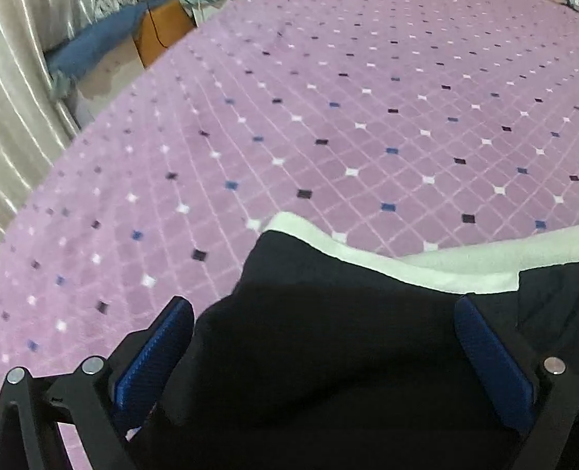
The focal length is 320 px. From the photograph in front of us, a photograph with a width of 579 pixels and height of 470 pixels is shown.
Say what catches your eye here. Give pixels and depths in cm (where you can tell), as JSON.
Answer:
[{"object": "purple bed sheet", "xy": [374, 99], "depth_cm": 25.3}, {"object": "white band", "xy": [456, 263]}, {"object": "black garment", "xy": [346, 345], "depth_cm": 12.1}]

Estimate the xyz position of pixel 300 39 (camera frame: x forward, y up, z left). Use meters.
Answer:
(0.355, 0.249, -0.009)

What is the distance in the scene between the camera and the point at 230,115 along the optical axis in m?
0.270

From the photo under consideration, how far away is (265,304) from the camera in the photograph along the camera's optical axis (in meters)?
0.139

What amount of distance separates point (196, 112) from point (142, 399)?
0.271 m

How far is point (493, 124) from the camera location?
0.214 meters

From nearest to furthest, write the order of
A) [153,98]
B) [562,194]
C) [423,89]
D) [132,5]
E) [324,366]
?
[324,366] < [562,194] < [423,89] < [153,98] < [132,5]

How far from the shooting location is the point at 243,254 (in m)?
0.183

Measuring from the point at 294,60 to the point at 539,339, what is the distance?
34.2 centimetres

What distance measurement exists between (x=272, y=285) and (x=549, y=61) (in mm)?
455

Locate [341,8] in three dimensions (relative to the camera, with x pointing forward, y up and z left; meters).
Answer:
(0.426, 0.372, -0.076)

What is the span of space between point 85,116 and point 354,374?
133.5 cm

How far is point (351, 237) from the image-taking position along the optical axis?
0.177m

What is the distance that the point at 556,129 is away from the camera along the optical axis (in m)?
0.201

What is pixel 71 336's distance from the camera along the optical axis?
16.3 centimetres

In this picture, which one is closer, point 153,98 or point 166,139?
point 166,139

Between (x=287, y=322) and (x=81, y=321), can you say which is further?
(x=81, y=321)

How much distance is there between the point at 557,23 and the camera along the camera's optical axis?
14.98 inches
